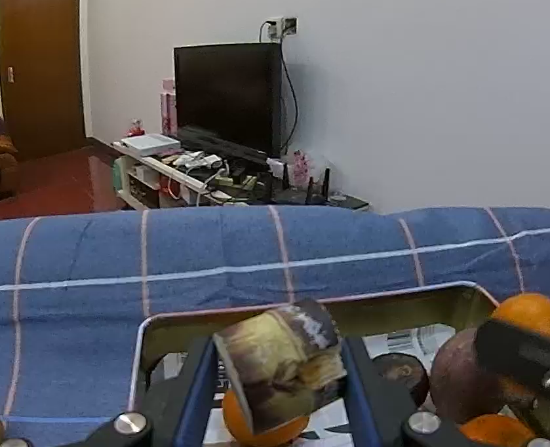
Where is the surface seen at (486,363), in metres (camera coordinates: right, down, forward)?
(0.074, 0.048, 0.120)

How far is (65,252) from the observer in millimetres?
238

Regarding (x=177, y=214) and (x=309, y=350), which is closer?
(x=309, y=350)

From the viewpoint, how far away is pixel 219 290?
0.239 m

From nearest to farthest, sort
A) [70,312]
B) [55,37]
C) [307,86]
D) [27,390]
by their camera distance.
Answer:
[27,390], [70,312], [307,86], [55,37]

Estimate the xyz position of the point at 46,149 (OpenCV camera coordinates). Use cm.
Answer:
(-237.5, -79.8, 367.0)

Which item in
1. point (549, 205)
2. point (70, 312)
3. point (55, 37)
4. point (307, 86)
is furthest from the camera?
point (55, 37)

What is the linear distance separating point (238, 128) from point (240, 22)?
54.8 centimetres

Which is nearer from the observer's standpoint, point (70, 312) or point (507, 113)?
point (70, 312)

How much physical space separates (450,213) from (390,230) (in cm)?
6.4

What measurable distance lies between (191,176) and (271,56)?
582 millimetres

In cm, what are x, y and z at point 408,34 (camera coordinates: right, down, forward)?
(41.6, -59.9, 111.6)

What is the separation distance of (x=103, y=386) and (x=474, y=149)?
3.722 feet

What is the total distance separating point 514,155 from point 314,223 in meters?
0.958

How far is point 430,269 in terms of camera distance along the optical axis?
26.0 cm

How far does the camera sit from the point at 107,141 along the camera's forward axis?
3.557 metres

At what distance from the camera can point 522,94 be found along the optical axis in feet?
2.943

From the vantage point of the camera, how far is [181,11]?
2082 mm

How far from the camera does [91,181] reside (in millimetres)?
2994

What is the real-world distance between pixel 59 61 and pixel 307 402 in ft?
14.349

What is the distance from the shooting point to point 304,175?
1.440 m

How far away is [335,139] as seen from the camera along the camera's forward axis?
1460mm

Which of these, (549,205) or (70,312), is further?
(549,205)
